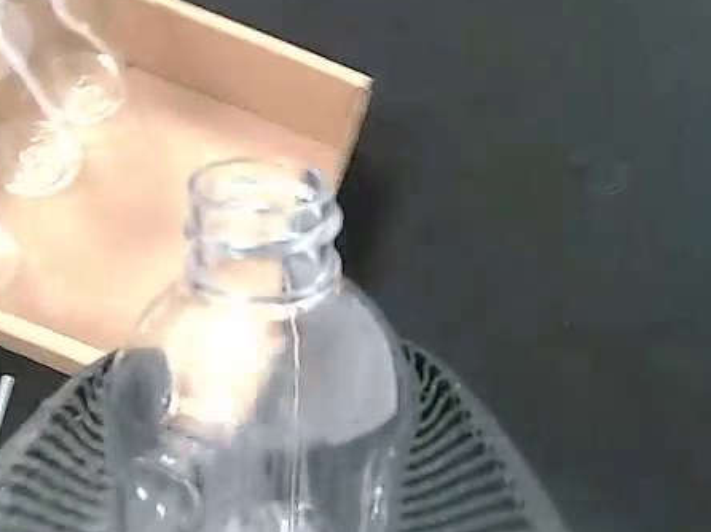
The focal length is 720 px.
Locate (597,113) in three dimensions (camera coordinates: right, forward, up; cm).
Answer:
(11.6, 35.9, 7.4)

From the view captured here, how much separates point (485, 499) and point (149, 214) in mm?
243

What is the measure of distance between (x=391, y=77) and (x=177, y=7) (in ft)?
0.35

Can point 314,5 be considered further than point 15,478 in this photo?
Yes

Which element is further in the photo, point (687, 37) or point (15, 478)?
point (687, 37)

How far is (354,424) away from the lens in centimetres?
10.7

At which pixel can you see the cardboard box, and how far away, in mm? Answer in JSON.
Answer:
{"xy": [204, 42], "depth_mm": 298}

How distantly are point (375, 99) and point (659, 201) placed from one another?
140 millimetres

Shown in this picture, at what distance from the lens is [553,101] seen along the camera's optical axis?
0.36 meters

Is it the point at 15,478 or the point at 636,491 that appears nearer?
the point at 15,478

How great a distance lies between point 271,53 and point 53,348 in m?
0.14

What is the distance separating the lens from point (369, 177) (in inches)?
12.94

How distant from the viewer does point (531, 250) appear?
1.088 feet

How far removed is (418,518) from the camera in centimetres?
9.0

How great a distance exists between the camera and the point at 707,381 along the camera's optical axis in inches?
12.90

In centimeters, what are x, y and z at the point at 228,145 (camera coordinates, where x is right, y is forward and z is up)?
(-5.7, 32.0, 5.4)

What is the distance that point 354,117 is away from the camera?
0.30 m

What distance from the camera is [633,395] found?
1.050ft
